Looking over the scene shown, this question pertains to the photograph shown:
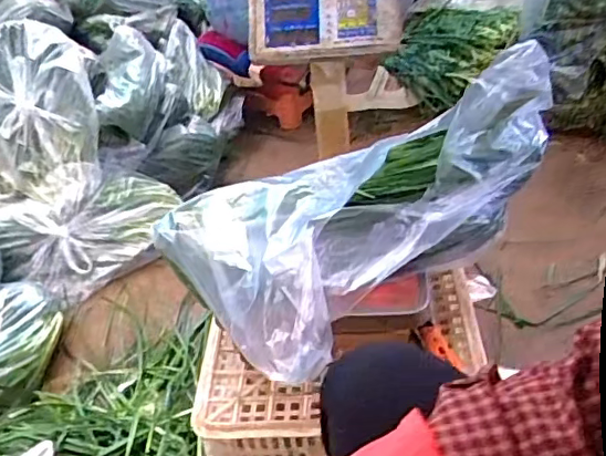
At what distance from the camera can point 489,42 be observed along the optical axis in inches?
64.86

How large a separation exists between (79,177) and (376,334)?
785mm

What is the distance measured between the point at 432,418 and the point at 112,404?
0.739 metres

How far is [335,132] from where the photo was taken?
3.723 feet

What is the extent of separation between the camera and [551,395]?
40.9cm

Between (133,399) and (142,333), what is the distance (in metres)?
0.162

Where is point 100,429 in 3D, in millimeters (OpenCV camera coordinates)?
(-316, 315, 956)

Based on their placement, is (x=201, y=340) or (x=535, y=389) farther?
(x=201, y=340)

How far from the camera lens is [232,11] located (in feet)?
5.119

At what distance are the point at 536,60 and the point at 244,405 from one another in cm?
54.2

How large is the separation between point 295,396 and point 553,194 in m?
0.880

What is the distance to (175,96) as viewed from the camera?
1473 millimetres

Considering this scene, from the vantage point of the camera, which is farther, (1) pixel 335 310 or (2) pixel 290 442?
(2) pixel 290 442

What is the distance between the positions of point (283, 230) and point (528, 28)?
1057mm

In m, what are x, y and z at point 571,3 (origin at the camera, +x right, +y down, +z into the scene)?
(0.567, -0.473, 1.297)

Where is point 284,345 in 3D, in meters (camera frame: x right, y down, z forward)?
(-0.018, 0.119, 0.617)

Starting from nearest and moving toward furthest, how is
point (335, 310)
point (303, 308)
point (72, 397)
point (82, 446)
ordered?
point (303, 308) → point (335, 310) → point (82, 446) → point (72, 397)

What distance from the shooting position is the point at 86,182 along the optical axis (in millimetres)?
1298

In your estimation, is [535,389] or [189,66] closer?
[535,389]

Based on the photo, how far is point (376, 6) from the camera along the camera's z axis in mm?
939

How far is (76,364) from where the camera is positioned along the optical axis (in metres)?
1.110

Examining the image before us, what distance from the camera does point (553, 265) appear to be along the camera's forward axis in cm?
111.5

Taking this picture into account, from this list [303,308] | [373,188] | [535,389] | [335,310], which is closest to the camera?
[535,389]
